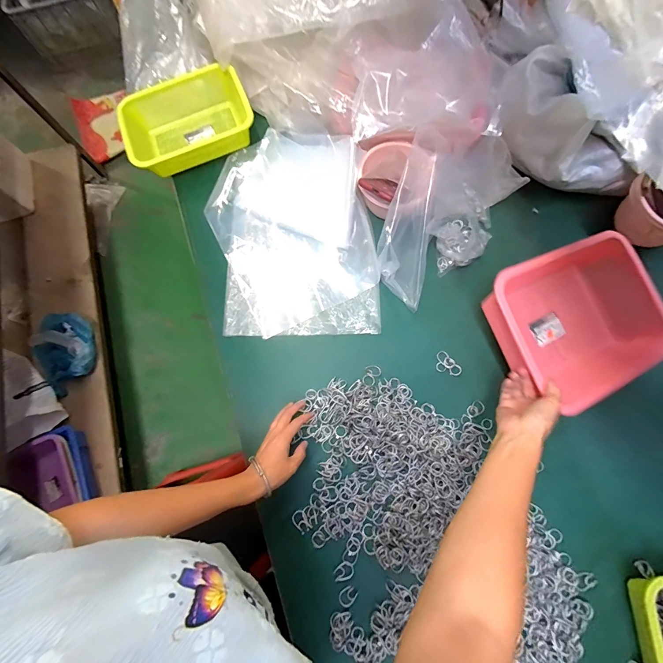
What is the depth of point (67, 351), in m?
1.066
